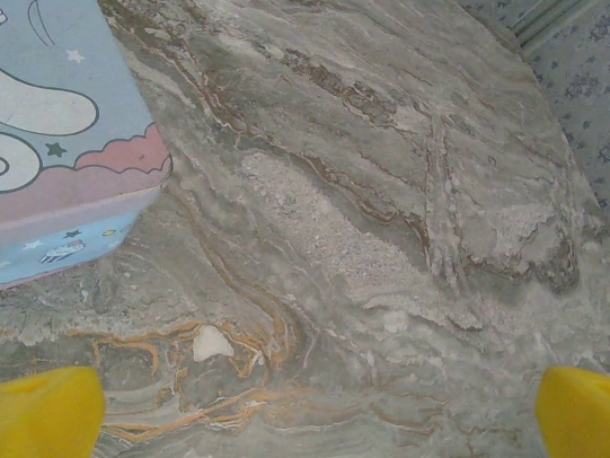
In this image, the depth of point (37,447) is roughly 0.074 m.
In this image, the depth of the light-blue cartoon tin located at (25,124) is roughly 0.140 m.
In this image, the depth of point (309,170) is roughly 0.313 m.
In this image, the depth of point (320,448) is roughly 0.236 m.
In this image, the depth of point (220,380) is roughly 0.220 m.
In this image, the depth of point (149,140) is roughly 0.162 m.
